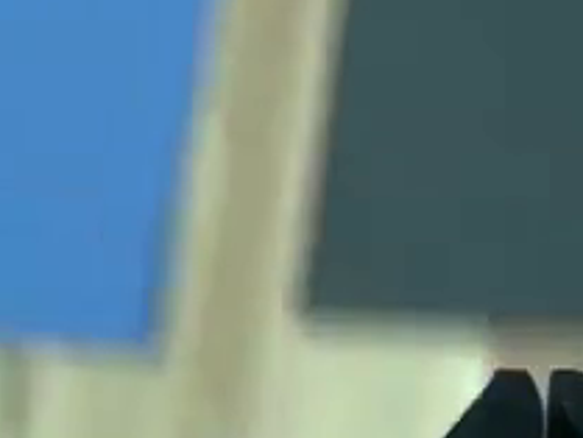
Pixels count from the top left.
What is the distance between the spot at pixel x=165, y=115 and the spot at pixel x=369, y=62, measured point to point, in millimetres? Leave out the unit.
66

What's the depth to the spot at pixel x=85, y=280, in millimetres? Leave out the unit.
286

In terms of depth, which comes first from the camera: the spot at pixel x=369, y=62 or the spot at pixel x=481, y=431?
spot at pixel x=481, y=431

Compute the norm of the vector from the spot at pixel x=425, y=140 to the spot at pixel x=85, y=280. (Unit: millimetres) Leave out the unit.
110

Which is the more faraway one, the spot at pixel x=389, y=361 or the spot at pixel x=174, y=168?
spot at pixel x=174, y=168

